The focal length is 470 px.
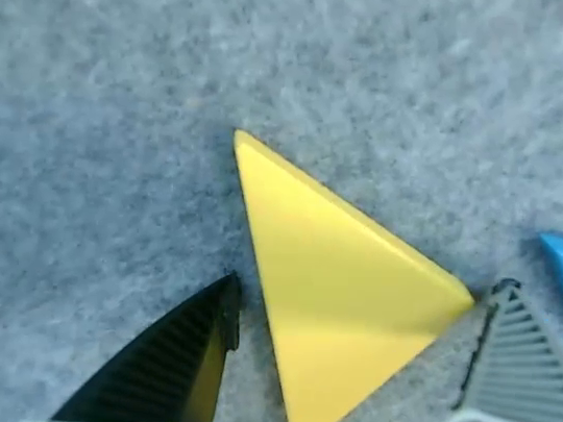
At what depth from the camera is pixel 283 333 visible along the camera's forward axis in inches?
4.48

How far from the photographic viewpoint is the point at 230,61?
8.9cm

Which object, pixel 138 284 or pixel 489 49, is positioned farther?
pixel 138 284

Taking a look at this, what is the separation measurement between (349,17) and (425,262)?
0.056 m

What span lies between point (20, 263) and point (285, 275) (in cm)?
6.1

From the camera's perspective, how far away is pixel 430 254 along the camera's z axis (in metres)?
0.113

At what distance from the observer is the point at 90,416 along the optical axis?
0.078 metres

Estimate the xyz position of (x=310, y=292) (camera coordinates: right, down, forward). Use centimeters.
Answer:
(0.7, 1.9, 10.9)

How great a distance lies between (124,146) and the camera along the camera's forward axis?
0.095 metres

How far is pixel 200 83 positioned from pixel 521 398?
81mm

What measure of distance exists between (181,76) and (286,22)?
0.86 inches

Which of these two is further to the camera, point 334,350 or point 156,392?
point 334,350

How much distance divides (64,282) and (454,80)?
0.096 meters

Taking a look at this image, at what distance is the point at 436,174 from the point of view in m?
0.103

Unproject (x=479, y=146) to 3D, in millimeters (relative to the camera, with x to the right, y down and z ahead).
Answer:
(41, -14, 101)

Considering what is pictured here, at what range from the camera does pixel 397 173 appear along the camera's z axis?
0.103m

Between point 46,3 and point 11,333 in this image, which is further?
point 11,333

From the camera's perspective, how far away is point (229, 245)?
0.355 ft

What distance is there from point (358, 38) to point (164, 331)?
71 mm

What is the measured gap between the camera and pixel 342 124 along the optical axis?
0.096 meters

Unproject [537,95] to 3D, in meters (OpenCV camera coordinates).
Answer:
(0.051, -0.023, 0.097)
